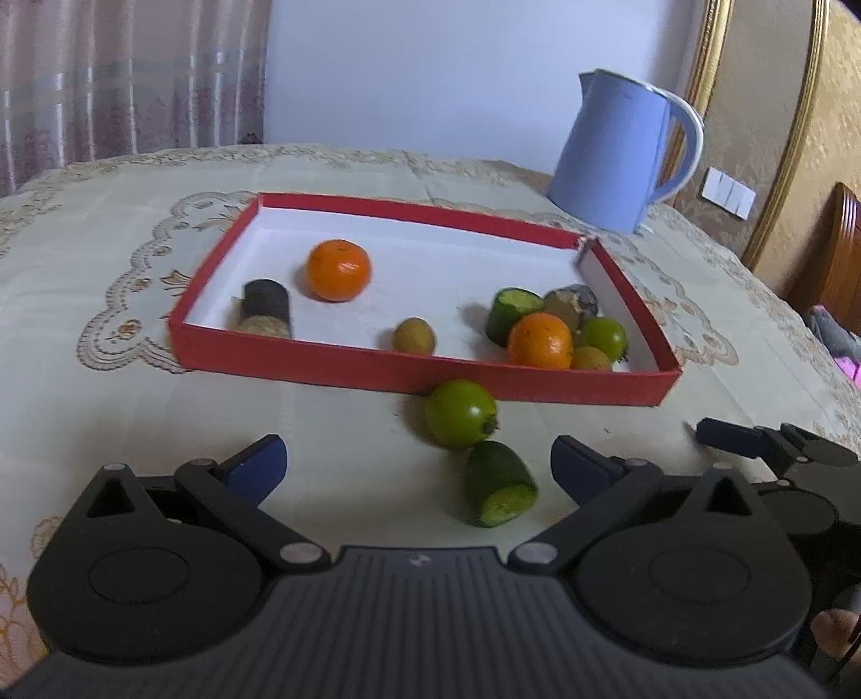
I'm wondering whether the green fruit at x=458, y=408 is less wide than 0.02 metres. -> No.
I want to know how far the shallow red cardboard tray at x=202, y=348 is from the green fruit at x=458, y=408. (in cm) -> About 13.3 centimetres.
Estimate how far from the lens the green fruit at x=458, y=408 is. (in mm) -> That's 178 millimetres.
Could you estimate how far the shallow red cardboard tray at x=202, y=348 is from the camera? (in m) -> The camera is 0.186 metres from the shallow red cardboard tray at x=202, y=348.
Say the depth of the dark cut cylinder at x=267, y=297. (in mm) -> It's 204 millimetres away.
